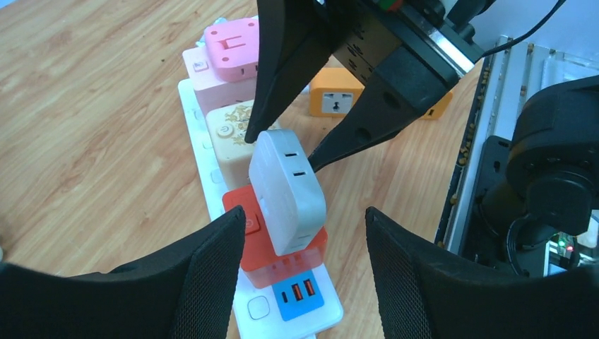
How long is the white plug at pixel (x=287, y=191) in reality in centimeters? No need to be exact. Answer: 7 cm
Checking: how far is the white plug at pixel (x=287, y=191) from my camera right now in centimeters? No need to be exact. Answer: 15 cm
